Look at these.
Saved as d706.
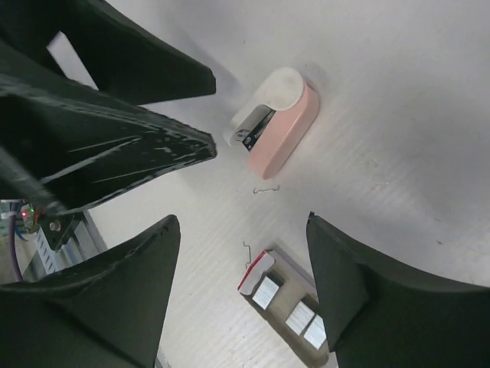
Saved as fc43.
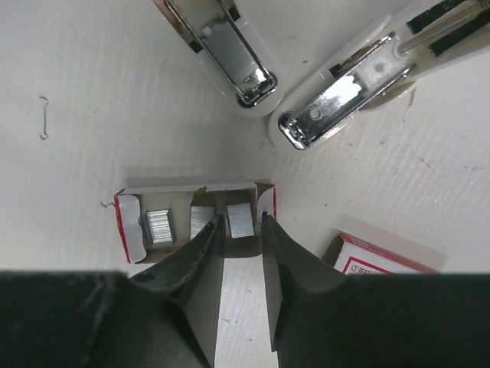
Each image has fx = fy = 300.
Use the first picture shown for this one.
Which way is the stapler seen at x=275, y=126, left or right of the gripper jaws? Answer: right
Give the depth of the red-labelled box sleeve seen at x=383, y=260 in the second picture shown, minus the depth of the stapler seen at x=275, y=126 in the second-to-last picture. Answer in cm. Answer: -3.0 cm
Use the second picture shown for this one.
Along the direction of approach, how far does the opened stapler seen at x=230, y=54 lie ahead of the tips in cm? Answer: 3.1 cm
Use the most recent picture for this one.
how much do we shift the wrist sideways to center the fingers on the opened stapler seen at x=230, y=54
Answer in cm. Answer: left: 0.5 cm
